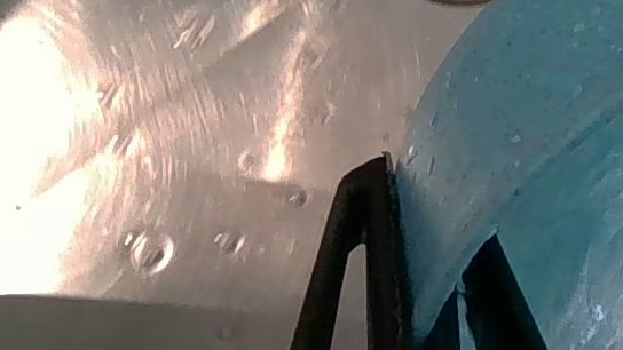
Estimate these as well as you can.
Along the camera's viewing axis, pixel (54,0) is 28.6 cm out.
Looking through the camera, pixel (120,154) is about 31.2 cm away.
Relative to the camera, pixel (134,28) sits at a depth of 29.6 cm.
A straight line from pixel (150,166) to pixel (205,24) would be 6.4 cm long.
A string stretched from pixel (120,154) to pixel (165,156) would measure 1.8 cm.
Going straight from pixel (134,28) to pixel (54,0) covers 3.1 cm.
